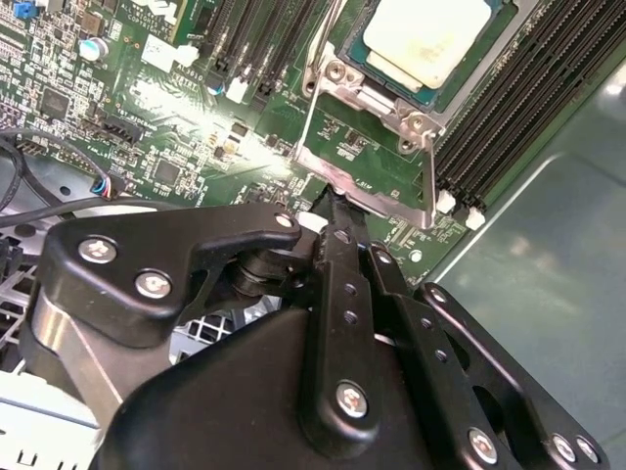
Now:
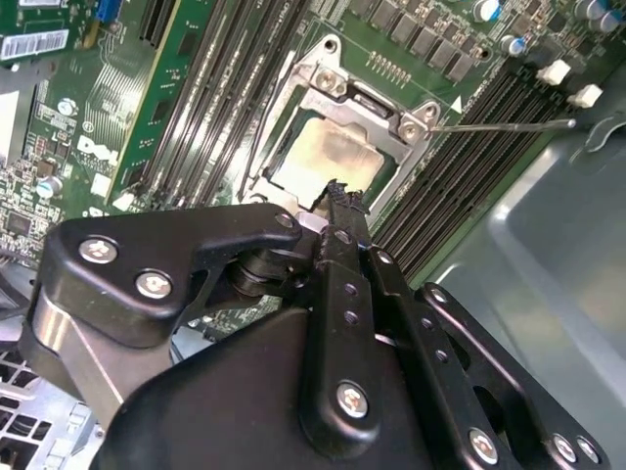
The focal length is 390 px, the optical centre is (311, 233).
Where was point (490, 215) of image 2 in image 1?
[599, 95]
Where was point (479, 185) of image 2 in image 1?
[593, 53]
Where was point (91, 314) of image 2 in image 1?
on the gripper
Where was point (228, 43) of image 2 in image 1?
out of view
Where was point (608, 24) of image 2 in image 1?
out of view
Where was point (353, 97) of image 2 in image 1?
out of view
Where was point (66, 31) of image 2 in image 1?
out of view
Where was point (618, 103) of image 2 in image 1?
out of view
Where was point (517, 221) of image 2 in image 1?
out of view
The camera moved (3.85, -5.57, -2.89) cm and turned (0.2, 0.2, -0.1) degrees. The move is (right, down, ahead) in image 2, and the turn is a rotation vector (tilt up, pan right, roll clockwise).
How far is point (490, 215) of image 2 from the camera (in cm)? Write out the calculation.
Match in image 1: (599, 95)
Lens distortion: small
With the camera's turn undone = (599, 95) rotated by (-0.2, -0.2, 0.1) degrees = (597, 97)
Parallax in y = 97 - 215 = -118 px
Pixels from centre = 97 - 233 = -136 px
Depth = (focal length * move down - pixels from centre * move ahead) / parallax = (390 * (-5.57) - (-136) * (-2.89)) / (-118) = (-2172.3 - 393.04) / (-118) = -2565.34 / (-118) = 21.7 cm
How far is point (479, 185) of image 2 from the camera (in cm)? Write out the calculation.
Match in image 1: (593, 53)
Lens distortion: small
With the camera's turn undone = (593, 53) rotated by (-0.2, -0.2, 0.1) degrees = (591, 56)
Parallax in y = 56 - 185 = -129 px
Pixels from centre = 56 - 233 = -177 px
Depth = (focal length * move down - pixels from centre * move ahead) / parallax = (390 * (-5.57) - (-177) * (-2.89)) / (-129) = (-2172.3 - 511.53) / (-129) = -2683.83 / (-129) = 20.8 cm
